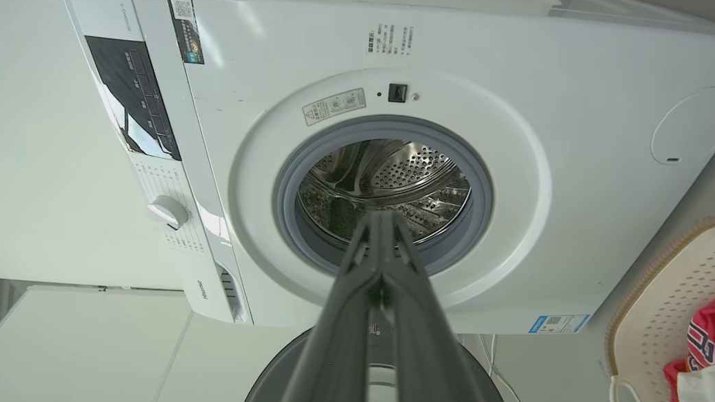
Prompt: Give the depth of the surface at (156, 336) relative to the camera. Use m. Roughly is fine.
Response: approx. 1.18 m

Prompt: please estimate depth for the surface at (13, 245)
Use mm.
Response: approx. 1299 mm

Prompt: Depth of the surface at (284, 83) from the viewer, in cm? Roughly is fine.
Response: approx. 40 cm

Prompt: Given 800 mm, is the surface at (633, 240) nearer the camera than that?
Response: yes

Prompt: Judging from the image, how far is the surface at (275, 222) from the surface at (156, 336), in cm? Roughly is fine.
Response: approx. 94 cm

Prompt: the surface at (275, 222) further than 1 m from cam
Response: no

